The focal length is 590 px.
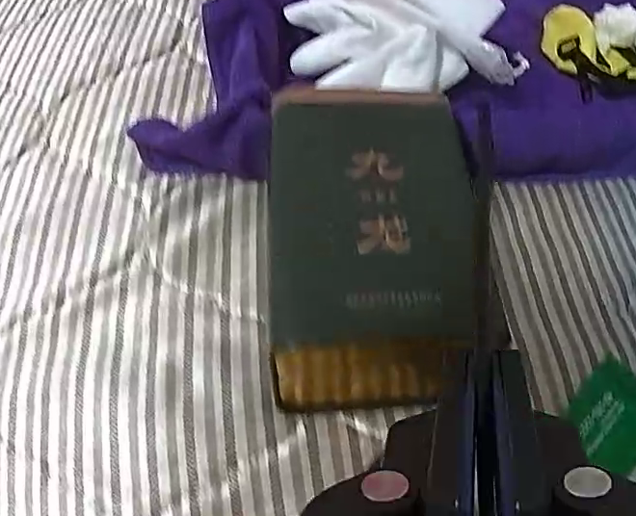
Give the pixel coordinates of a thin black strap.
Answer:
(486,223)

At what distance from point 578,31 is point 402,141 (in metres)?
0.196

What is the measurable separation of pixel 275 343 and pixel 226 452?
0.215 ft

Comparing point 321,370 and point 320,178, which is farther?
point 320,178

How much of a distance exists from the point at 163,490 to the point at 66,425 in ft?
0.160

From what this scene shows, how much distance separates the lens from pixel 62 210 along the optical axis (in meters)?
0.282

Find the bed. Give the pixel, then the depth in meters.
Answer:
(7, 320), 0.248 meters

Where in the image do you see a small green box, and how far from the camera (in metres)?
(628,421), 0.222 metres

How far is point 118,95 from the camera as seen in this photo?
329mm

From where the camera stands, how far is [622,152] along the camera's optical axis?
292mm

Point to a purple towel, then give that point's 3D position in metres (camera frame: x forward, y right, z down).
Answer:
[257, 31], at (0.309, -0.038, -0.122)

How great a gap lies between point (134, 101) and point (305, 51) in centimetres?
10.4

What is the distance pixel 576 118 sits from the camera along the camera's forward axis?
0.915 feet

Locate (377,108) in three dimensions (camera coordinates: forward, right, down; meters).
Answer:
(0.238, 0.023, -0.061)

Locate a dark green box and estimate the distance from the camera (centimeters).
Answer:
[368, 243], 20.0 centimeters

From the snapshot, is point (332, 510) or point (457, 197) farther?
point (457, 197)

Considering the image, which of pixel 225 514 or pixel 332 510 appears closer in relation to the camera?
pixel 332 510

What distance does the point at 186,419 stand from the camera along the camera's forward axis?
22.7 centimetres

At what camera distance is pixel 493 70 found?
0.304 meters

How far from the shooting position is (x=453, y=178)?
0.218m

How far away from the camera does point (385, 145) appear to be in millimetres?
226

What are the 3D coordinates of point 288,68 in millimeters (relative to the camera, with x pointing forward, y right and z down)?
(326, -20, -106)
